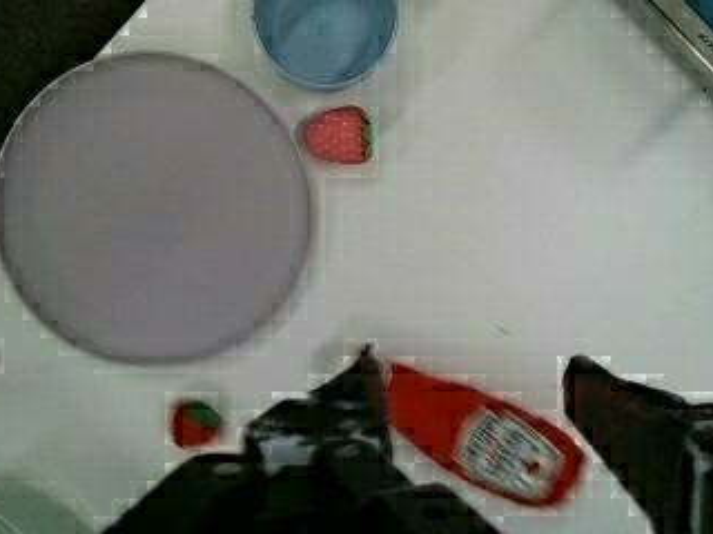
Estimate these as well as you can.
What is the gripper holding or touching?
A red ketchup-like bottle, at its narrow end
Tell me the distance between the camera and point x=130, y=199.
~53.7 cm
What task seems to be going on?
The gripper seems to be picking up or putting down a red bottle on a white table.
Work out how far the spot at x=154, y=205 is from the camera's viewpoint.
~53.9 cm
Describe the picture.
A dark gripper reaches over a white table with a red bottle bearing a white label, a round pinkish-grey plate, a blue cup or bowl, a toy strawberry and a small red and green item.
What is the distance between the camera and point x=70, y=201?
~53.3 cm
how far away is point x=139, y=134 from the spot at x=154, y=205
~5.7 cm
